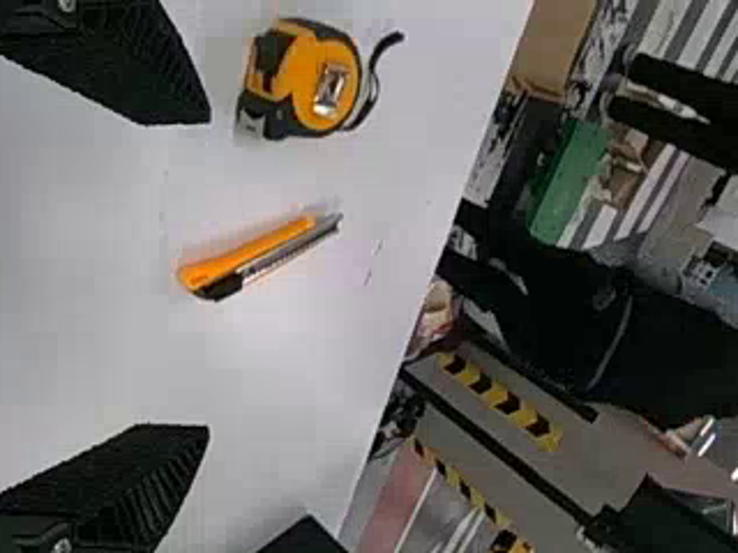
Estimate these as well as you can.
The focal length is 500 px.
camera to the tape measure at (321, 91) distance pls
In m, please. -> 0.335 meters from the camera.
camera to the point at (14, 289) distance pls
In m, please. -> 0.305 meters from the camera.
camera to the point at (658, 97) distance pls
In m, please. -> 3.092 meters from the camera.
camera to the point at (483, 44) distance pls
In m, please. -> 0.499 meters from the camera.
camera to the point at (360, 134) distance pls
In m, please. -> 0.444 meters from the camera.
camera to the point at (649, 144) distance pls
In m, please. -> 3.300 meters from the camera.
